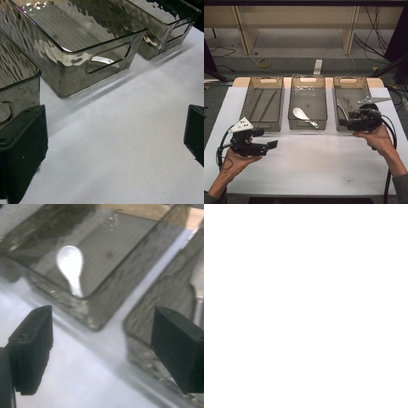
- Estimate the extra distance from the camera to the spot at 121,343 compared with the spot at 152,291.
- 4.5 cm
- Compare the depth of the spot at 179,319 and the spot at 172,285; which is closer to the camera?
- the spot at 179,319
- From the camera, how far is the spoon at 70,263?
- 29.8 cm
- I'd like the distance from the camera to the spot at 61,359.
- 23.1 cm
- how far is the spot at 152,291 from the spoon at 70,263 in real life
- 15.9 cm
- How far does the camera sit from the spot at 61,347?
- 24.0 cm
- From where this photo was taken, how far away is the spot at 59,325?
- 25.9 cm
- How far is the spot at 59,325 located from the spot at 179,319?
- 19.8 cm
